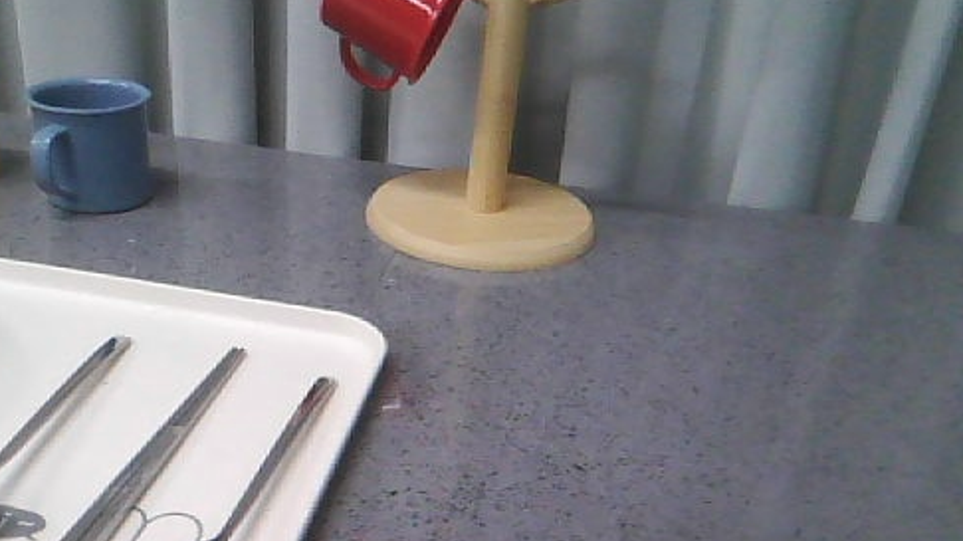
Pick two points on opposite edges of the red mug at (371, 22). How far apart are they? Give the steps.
Real span ≈ 7.6 cm
Edge pixels: (323, 22), (450, 22)
Apparent span = 450 - 323 = 127 px
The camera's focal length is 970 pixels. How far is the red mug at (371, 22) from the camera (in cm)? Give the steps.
Depth = focal length * real span / apparent span = 970 * 7.6 / 127 = 58.0 cm
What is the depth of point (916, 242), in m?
0.653
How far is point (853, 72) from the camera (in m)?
0.658
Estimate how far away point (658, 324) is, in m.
0.536
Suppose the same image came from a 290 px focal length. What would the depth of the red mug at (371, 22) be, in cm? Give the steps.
Depth = focal length * real span / apparent span = 290 * 7.6 / 127 = 17.4 cm
